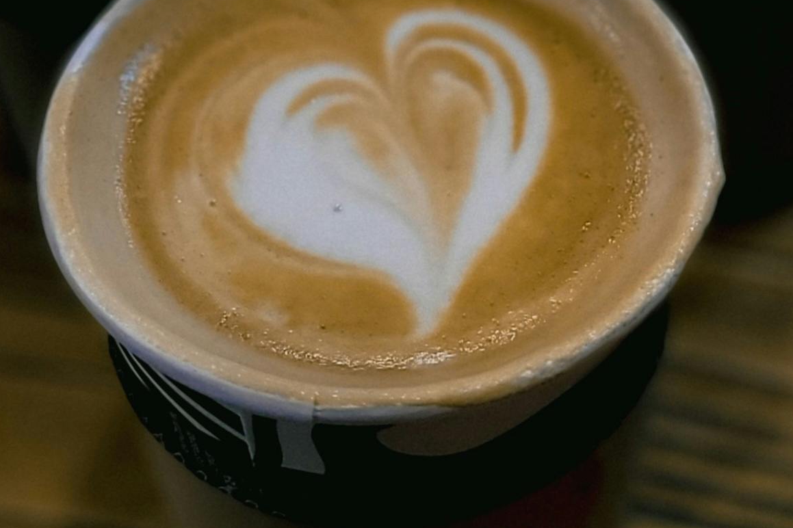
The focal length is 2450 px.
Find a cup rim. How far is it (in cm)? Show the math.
Position in the image: (372, 398)
Edges: (40, 215), (718, 146)
Span in pixels = sqrt((718 - 40)**2 + (215 - 146)**2) = 682 px
Physical span ~ 8.7 cm
Depth = focal length * physical span / span in pixels = 2450 * 8.7 / 682 = 31.3 cm
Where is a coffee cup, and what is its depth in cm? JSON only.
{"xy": [382, 282], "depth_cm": 32.8}
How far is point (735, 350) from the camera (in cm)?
40.4
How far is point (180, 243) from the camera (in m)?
0.331
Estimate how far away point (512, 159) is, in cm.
34.2
